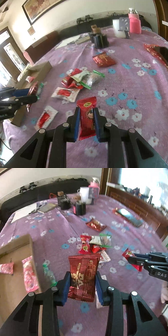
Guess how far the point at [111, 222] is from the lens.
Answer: ~33.3 cm
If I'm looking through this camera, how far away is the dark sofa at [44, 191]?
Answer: ~94.4 cm
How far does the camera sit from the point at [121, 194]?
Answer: ~87.2 cm
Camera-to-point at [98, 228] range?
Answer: ~28.2 cm
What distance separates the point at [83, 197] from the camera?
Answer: ~39.8 cm
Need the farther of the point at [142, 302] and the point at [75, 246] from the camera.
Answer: the point at [75, 246]
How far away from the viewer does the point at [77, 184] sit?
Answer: ~110.1 cm
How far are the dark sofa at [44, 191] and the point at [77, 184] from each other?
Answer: ~60.0 cm
